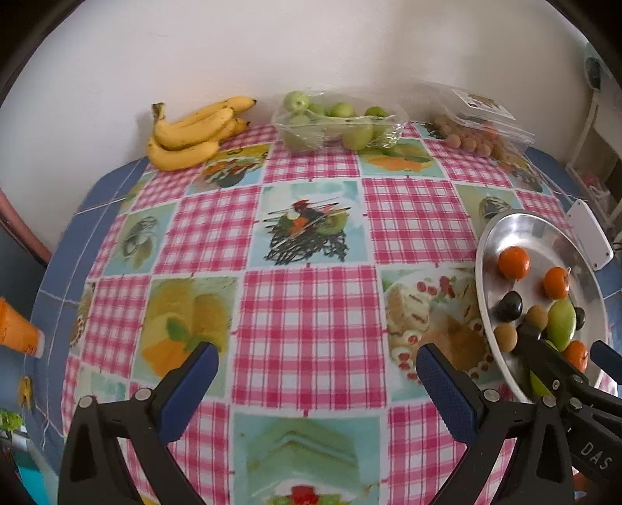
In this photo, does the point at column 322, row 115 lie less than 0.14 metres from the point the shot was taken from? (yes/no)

No.

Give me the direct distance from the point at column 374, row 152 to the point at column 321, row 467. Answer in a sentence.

The vector from the point at column 374, row 152 to the point at column 321, row 467 has a length of 0.366 metres.

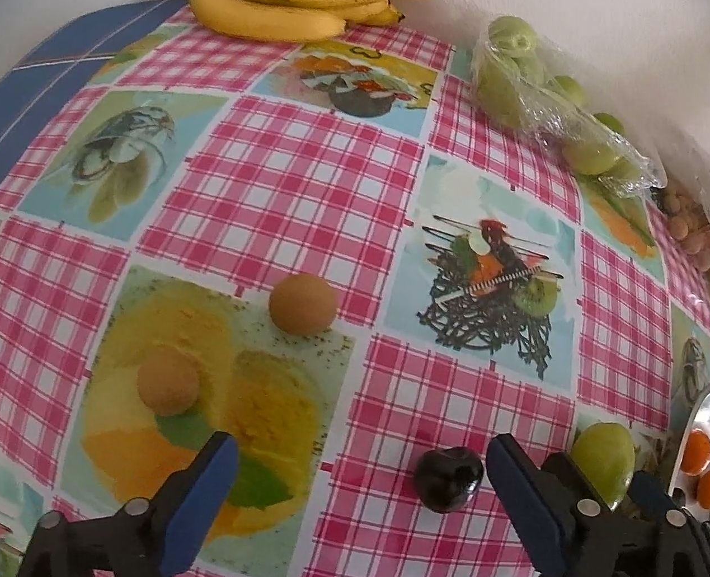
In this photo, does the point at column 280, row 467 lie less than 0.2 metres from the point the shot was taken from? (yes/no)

Yes.

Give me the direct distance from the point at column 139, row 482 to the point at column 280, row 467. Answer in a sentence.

The vector from the point at column 139, row 482 to the point at column 280, row 467 has a length of 0.064 metres.

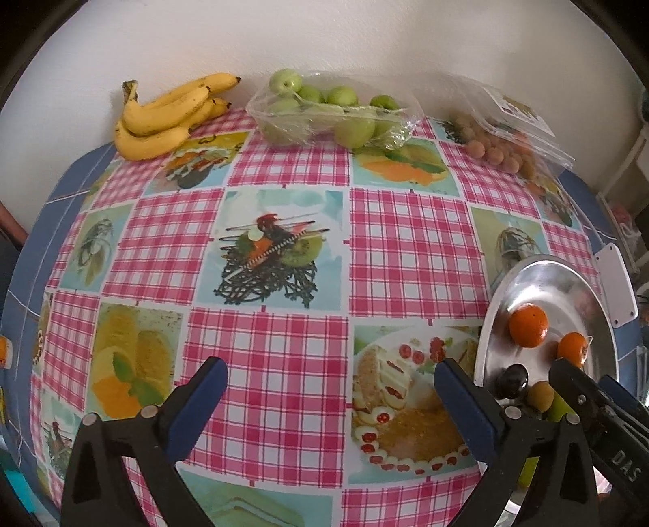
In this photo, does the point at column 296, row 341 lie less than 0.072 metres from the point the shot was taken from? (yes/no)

No.

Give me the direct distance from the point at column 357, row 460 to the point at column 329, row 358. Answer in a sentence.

The vector from the point at column 357, row 460 to the point at column 329, row 358 has a length of 0.076 metres.

